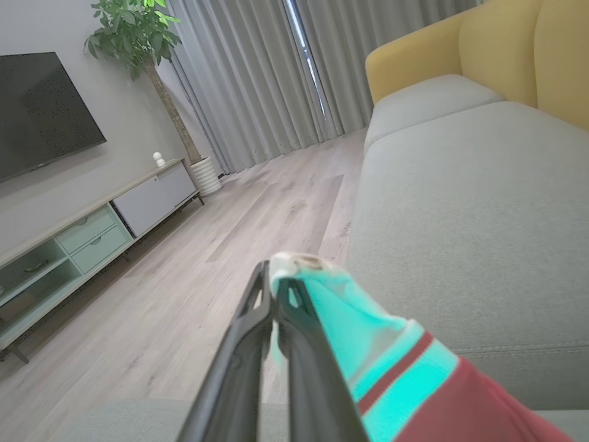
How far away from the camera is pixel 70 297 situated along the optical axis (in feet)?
6.53

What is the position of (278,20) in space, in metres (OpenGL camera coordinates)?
(-0.157, 1.946, -3.062)

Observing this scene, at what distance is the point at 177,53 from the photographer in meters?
3.42

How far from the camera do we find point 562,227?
1.428 ft

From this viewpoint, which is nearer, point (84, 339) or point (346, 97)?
point (84, 339)

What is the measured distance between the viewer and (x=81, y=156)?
2253 mm

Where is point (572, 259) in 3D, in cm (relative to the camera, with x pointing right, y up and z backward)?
(34.5, -4.9, -38.5)

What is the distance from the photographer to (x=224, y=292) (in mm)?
1334

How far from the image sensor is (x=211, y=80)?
346.3cm

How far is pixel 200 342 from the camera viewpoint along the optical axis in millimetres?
1078

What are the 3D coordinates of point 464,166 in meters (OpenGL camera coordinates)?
(0.382, 0.121, -0.716)

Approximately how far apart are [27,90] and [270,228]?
1.89m

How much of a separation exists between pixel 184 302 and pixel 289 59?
2.76 meters

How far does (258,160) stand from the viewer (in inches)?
148.02

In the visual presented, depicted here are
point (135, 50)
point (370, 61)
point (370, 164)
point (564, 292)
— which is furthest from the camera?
point (135, 50)

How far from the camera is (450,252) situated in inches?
18.69

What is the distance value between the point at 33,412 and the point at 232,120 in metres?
3.24

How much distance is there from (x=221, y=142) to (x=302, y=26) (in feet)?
4.97

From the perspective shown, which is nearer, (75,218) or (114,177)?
(75,218)

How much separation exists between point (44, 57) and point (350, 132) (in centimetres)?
268.2

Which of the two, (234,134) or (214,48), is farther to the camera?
(234,134)

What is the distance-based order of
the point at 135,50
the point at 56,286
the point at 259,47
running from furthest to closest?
1. the point at 259,47
2. the point at 135,50
3. the point at 56,286

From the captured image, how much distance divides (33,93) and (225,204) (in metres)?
1.55
